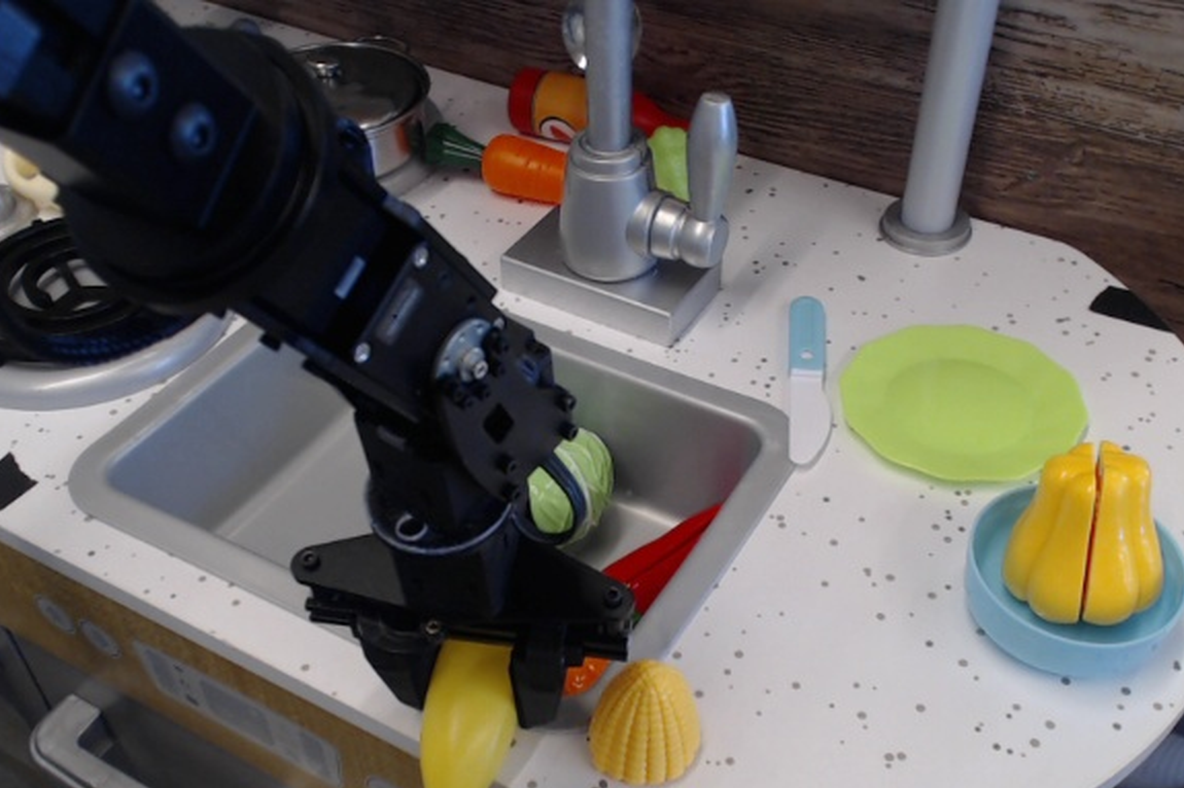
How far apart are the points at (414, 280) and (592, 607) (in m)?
0.140
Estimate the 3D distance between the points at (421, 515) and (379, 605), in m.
0.065
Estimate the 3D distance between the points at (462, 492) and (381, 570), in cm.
7.0
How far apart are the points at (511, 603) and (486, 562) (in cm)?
2.9
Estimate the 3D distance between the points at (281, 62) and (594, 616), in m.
0.192
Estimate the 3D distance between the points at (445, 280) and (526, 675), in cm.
15.6
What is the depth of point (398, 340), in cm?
25.3
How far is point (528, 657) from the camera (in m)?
0.370
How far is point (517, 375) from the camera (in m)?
0.291
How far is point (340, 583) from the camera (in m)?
0.367
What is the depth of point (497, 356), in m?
0.279
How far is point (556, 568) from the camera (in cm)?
37.0
